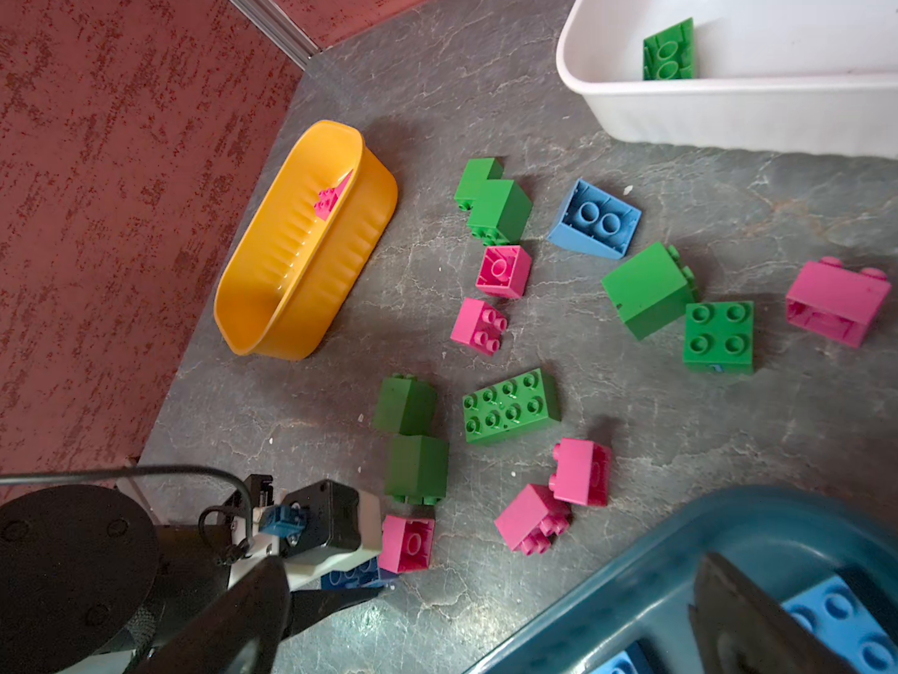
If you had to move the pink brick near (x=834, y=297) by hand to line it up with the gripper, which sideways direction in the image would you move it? left
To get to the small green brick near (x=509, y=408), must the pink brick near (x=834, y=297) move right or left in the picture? left
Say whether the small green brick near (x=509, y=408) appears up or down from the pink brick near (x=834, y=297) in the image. down
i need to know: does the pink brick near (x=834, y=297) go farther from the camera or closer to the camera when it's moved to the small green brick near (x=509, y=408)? farther
